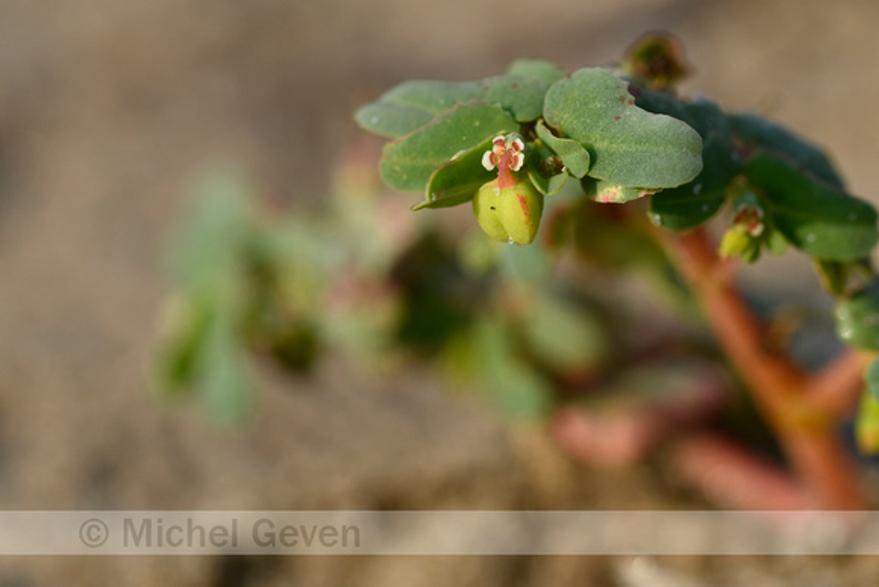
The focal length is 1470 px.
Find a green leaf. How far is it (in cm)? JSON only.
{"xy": [449, 96], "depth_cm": 8.4}
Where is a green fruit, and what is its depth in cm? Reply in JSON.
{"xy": [509, 211], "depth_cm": 7.7}
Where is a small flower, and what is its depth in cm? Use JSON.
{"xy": [505, 155], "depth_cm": 7.8}
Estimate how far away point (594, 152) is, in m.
0.08
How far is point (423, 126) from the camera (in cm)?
8.2
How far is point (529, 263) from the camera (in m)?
0.10
